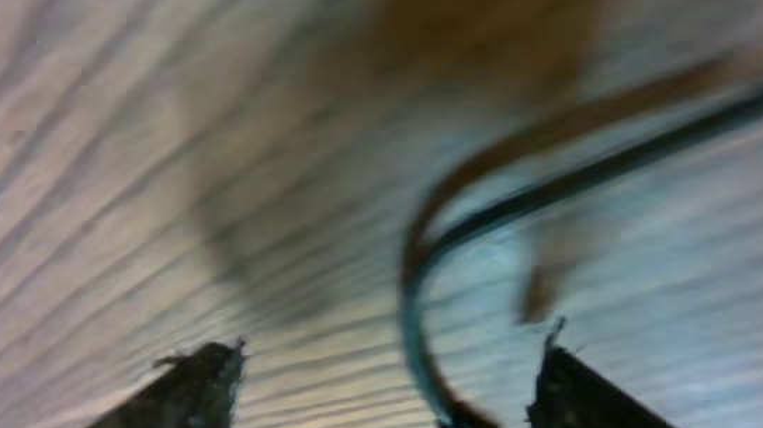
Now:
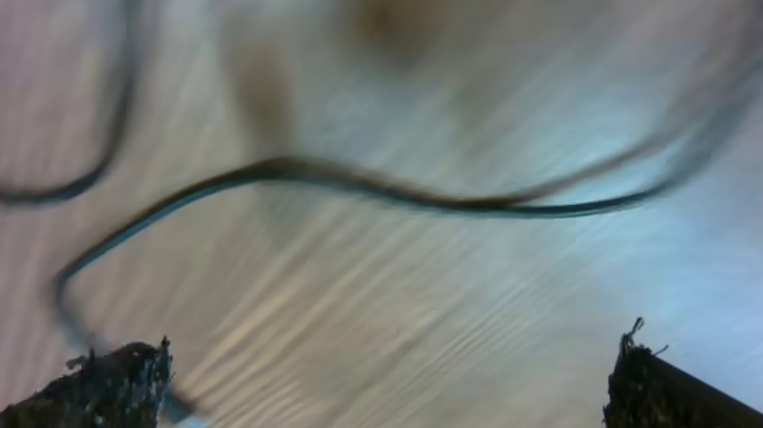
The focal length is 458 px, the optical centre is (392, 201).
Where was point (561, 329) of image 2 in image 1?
out of view
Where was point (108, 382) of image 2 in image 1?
on the gripper
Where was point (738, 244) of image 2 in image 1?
out of view
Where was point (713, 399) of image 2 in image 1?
on the gripper
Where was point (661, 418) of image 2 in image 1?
on the gripper
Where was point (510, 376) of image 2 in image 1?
out of view
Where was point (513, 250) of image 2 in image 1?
out of view
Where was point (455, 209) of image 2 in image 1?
out of view
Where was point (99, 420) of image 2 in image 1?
on the gripper
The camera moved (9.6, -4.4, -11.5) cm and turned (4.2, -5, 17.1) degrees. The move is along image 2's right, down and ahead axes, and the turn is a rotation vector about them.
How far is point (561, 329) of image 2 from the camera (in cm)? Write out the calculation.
In image 1: out of view, so can't triangulate
Depth ≈ 20.6 cm
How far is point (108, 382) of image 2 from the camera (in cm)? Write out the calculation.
In image 1: it moves with the camera, so can't triangulate
Depth ≈ 7.6 cm
